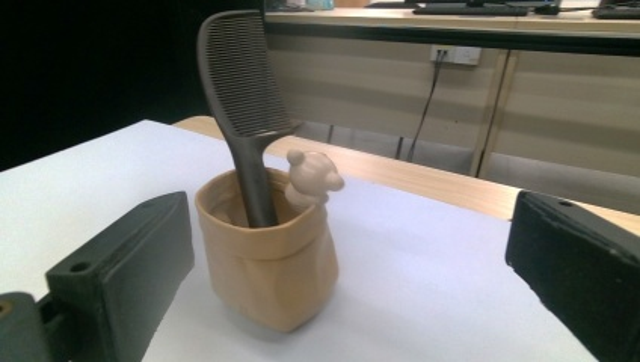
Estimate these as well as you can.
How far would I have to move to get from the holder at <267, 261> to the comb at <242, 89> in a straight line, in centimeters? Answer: roughly 12.0 centimeters
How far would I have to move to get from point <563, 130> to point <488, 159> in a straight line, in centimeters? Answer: roughly 27.3 centimeters
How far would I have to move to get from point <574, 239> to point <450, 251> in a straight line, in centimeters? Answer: roughly 19.9 centimeters
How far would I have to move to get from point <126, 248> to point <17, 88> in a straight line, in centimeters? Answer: roughly 57.8 centimeters
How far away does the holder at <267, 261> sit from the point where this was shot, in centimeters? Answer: roughly 17.3 centimeters
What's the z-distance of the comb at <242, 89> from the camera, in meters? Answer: roughly 0.224 meters
